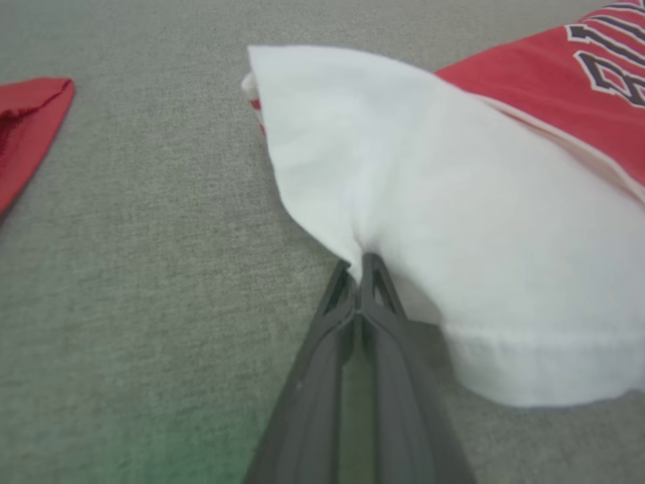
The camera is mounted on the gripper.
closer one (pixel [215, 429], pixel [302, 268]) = pixel [215, 429]
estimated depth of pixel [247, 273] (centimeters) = 10.4
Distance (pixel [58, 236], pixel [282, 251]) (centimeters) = 7.3
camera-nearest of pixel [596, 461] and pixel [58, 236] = pixel [596, 461]
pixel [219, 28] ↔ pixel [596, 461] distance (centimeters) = 25.3
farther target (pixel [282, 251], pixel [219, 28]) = pixel [219, 28]
